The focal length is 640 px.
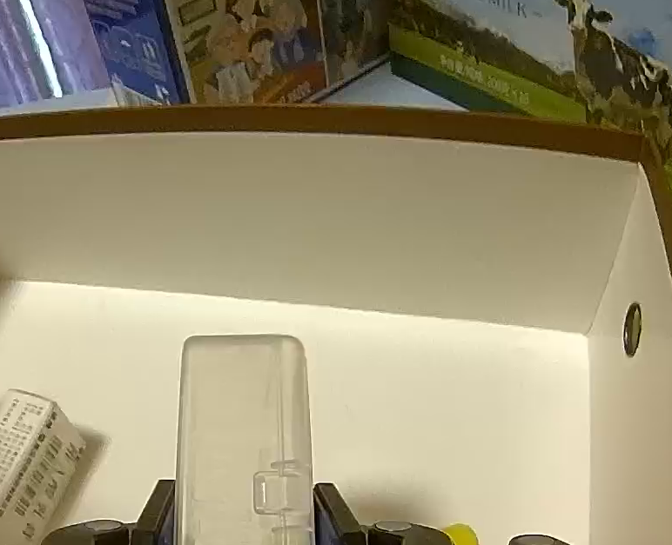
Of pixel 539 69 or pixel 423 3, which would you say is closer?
pixel 539 69

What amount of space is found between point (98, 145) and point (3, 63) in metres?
1.309

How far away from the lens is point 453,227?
26.9cm

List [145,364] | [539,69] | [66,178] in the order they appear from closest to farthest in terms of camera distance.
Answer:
[66,178] → [145,364] → [539,69]

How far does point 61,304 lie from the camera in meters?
0.339

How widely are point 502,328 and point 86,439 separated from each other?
0.671 ft

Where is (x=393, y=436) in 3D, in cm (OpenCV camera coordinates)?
(2.6, 7.0, 27.4)

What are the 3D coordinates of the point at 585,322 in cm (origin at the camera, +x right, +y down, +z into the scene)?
(11.9, 2.1, 29.5)

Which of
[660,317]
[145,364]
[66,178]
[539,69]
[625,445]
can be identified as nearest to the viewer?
[660,317]

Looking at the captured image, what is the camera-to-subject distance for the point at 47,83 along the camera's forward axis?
1347mm

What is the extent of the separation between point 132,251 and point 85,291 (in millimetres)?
50

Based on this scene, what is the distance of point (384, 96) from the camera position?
0.461m

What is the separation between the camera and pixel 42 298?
0.343 meters

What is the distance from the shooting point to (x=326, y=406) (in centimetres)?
28.6

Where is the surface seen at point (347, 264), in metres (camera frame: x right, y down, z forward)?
(0.005, -0.004, 0.298)

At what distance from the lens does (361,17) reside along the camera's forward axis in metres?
0.442

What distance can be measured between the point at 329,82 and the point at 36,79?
114.4cm

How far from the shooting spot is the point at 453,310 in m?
0.308

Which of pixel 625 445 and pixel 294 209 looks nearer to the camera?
pixel 625 445

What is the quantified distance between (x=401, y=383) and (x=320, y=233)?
0.077m

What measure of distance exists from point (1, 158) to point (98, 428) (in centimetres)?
13.9

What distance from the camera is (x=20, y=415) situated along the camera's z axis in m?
0.244

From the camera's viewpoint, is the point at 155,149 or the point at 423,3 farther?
the point at 423,3
